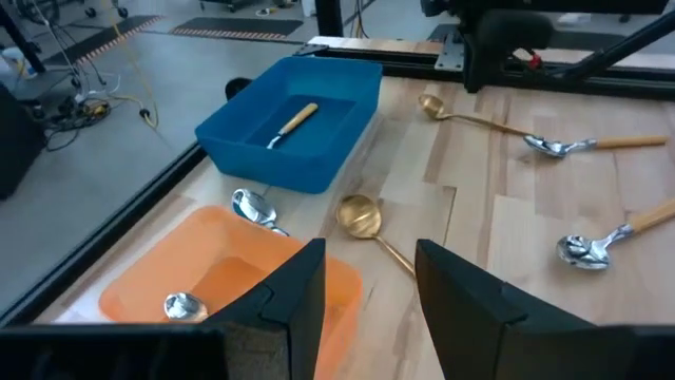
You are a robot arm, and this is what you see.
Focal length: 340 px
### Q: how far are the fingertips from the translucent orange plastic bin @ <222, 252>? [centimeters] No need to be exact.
30 cm

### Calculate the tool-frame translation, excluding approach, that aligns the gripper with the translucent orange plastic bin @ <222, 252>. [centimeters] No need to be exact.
left: 14 cm, down: 13 cm

